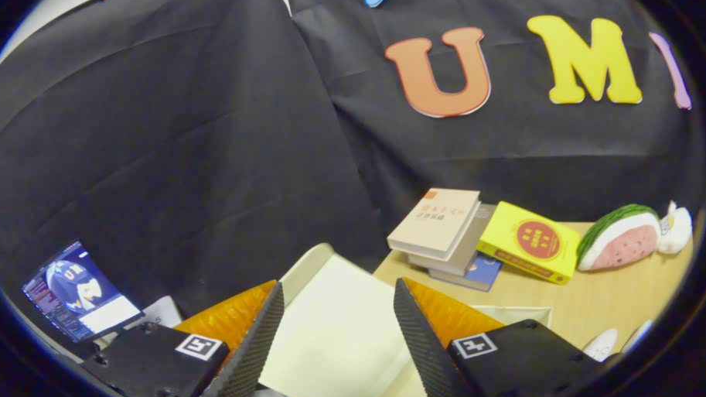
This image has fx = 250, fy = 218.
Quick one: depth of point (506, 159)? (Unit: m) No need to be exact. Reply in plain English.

The depth of point (506, 159) is 0.67 m.

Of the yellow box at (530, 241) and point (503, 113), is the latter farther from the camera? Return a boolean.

True

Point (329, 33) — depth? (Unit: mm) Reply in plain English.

From where the picture was taken, point (329, 33) is about 760 mm away.

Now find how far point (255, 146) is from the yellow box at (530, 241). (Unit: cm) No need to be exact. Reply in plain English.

The yellow box at (530, 241) and point (255, 146) sit about 84 cm from each other.

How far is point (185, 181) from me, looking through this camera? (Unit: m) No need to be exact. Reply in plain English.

The estimated depth of point (185, 181) from the camera is 0.61 m.

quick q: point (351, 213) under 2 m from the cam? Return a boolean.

True

